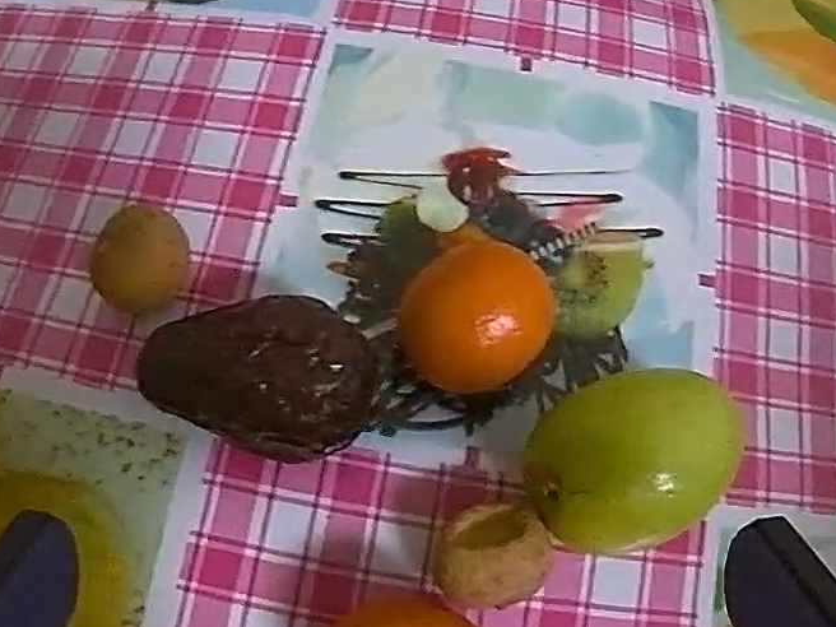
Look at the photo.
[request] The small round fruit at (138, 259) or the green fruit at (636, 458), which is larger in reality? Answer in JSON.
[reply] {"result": "green fruit"}
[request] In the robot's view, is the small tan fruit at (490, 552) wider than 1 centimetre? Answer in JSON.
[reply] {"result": true}
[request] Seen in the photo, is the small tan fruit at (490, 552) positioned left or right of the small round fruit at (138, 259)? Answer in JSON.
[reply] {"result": "right"}
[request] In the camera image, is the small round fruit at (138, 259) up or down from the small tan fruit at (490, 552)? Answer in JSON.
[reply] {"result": "up"}
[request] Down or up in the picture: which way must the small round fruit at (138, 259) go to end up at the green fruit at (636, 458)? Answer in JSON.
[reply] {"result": "down"}
